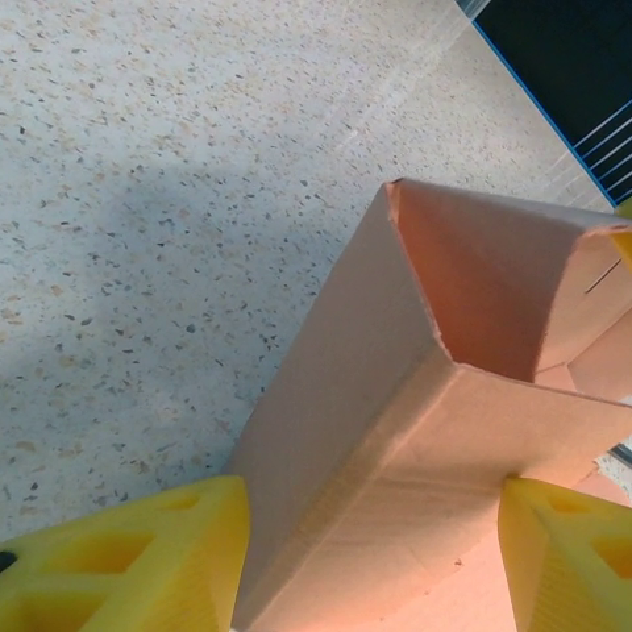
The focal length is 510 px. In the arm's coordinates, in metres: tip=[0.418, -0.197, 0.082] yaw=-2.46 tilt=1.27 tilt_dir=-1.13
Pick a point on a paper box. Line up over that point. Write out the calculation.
Paper box: pixel (464, 315)
Going straight down, the gripper lands at: (372, 503)
Offset right in the image ≈ -0.001 m
Offset up in the image ≈ 0.025 m
Image right, in the arm's axes = (cos(yaw), sin(yaw)) = (cos(-2.46), sin(-2.46)) = (-0.777, -0.630)
Image up, in the arm's axes = (-sin(yaw), cos(yaw)) = (0.630, -0.777)
Move = offset right * image right + offset up * image up = -0.001 * (-0.777, -0.630) + 0.025 * (0.630, -0.777) = (0.017, -0.019) m
Goal = tip + move = (0.418, -0.197) + (0.017, -0.019) = (0.435, -0.216) m
Distance to move = sqrt(0.017^2 + (-0.019)^2) = 0.025 m
Lined up before moving (within 0.02 m)? 0.025 >= 0.02, so no
